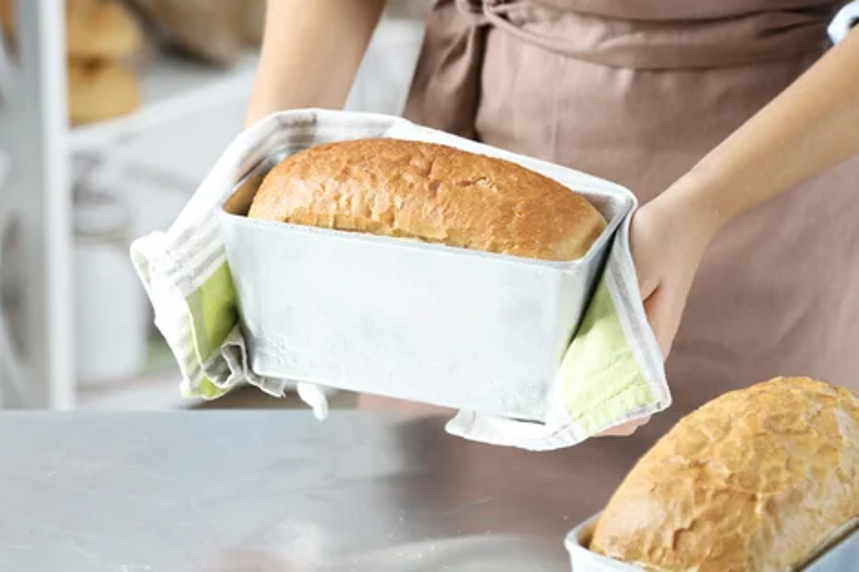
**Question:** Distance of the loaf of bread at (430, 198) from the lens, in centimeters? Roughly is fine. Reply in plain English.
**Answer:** From where the picture was taken, the loaf of bread at (430, 198) is about 171 cm away.

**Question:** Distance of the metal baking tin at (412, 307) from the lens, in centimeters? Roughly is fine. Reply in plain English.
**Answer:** From where the picture was taken, the metal baking tin at (412, 307) is about 167 cm away.

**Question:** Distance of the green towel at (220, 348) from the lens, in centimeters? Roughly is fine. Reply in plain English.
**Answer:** From where the picture was taken, the green towel at (220, 348) is about 177 cm away.

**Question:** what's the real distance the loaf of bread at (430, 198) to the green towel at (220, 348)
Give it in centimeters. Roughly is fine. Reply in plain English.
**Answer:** The segment joining the loaf of bread at (430, 198) and the green towel at (220, 348) has a length of 18 cm.

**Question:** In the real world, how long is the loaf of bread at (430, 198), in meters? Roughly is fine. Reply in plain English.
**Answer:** Measured end to end, the loaf of bread at (430, 198) is approximately 0.21 m.

